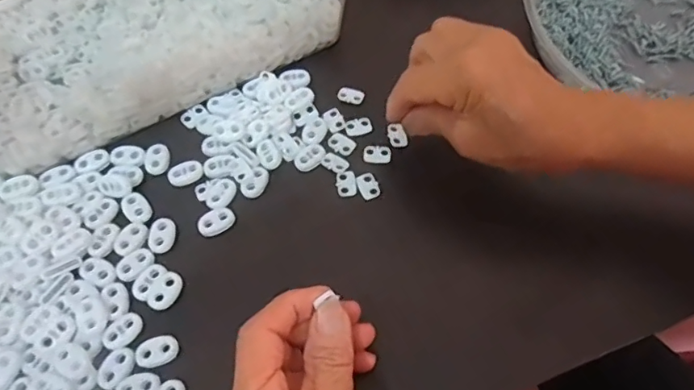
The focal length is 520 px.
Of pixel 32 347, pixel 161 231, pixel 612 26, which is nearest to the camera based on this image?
pixel 32 347

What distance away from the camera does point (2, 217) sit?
33.0 cm

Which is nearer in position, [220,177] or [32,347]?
[32,347]

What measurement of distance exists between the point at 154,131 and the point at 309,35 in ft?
0.432

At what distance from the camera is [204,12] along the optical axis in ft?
1.321

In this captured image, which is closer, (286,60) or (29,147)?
(29,147)

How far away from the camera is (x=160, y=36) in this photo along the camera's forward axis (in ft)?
1.253

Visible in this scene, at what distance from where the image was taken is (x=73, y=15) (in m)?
0.409

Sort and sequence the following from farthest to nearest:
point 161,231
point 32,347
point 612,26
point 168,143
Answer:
point 612,26
point 168,143
point 161,231
point 32,347

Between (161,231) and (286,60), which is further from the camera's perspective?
(286,60)

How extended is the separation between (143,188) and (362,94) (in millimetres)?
164

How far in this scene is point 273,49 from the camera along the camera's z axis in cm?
38.9

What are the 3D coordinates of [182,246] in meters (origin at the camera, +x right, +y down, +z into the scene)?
(-0.101, 0.032, 0.332)

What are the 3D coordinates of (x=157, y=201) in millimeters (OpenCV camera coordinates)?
(-121, 4, 346)

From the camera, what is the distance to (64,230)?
32.8 centimetres

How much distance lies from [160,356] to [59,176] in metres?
0.143

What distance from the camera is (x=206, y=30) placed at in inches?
14.87

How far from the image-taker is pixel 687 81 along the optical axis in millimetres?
388

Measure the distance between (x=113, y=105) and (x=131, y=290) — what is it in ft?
0.421

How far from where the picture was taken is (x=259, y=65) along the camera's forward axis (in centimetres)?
38.6

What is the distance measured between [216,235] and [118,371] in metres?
0.092

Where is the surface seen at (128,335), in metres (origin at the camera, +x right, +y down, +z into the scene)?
(-0.123, 0.080, 0.306)

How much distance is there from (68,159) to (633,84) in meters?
0.405
